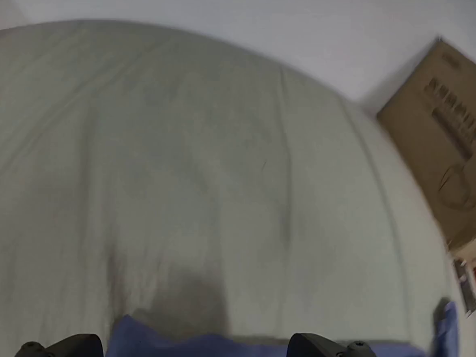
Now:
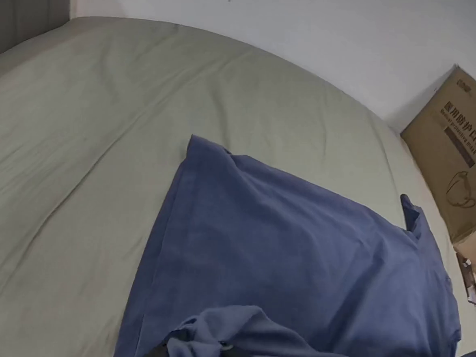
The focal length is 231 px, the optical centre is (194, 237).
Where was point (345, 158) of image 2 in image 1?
[324, 200]
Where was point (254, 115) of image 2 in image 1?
[156, 164]
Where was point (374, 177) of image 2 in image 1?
[367, 216]
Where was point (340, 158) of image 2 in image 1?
[317, 207]
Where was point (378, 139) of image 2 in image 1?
[358, 137]
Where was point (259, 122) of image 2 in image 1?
[164, 180]
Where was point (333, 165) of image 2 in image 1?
[307, 230]
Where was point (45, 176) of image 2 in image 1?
out of view
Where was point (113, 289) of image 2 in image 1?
out of view
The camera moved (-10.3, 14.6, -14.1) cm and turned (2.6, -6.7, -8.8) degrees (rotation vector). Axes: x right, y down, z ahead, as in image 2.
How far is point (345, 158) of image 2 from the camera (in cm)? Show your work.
Match in image 1: (324, 200)
Lens distortion: too large to triangulate
Depth by eye ~ 37.0 cm
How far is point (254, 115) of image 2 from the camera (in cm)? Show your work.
Match in image 1: (156, 164)
Lens distortion: too large to triangulate
Depth by eye ~ 34.7 cm
